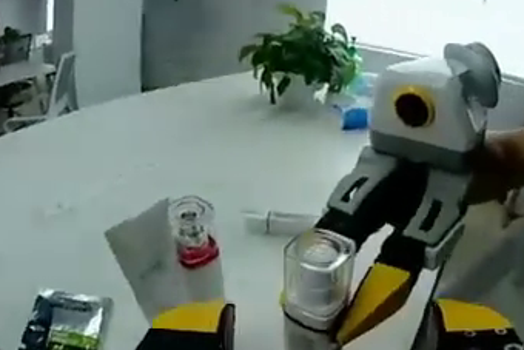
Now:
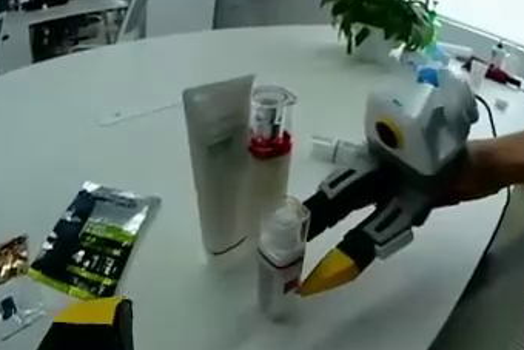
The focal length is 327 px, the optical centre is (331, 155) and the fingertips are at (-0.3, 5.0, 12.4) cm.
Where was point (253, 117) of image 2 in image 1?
[176, 233]
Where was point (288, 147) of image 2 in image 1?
[215, 252]
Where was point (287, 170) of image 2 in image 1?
[219, 271]
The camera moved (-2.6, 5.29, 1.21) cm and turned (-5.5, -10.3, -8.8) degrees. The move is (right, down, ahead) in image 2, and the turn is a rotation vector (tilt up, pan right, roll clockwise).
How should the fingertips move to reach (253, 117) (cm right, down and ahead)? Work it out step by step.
Match in image 1: (176, 233)
Lens distortion: too large to triangulate
Estimated depth ≈ 25.3 cm
Right of the camera ≈ -6.2 cm
Down from the camera ≈ -3.0 cm
From the fingertips = (right, down, depth) - fingertips = (-6.2, -3.0, 25.3) - (-0.3, 5.0, 12.4) = (-5.9, -8.0, 12.9) cm
Between the fingers? no
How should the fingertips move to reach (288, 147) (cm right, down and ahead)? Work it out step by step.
Match in image 1: (215, 252)
Lens distortion: too large to triangulate
Estimated depth ≈ 27.5 cm
Right of the camera = (x - centre x) × depth / focal length = (288 - 331) × 27.5 / 327 = -3.6 cm
Down from the camera = (y - centre y) × depth / focal length = (147 - 155) × 27.5 / 327 = -0.7 cm
From the fingertips = (right, down, depth) - fingertips = (-3.6, -0.7, 27.5) - (-0.3, 5.0, 12.4) = (-3.3, -5.7, 15.1) cm
Between the fingers? no
